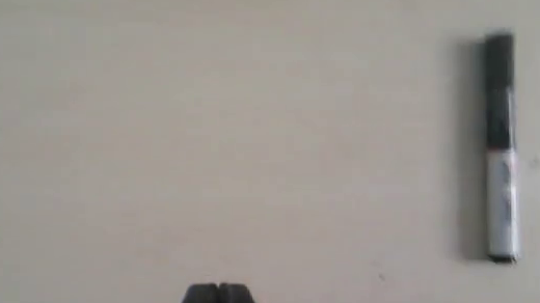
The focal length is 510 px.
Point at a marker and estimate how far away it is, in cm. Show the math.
Location: (500, 44)
Endpoints: (497, 33), (504, 263)
Span in pixels = √((504 - 497)² + (263 - 33)²) = 230 px
True span ≈ 14.4 cm
Distance from the camera = focal length · true span / span in pixels = 510 · 14.4 / 230 = 31.9 cm
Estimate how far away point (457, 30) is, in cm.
32.5
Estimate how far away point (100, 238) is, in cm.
29.7
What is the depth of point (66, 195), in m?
0.297
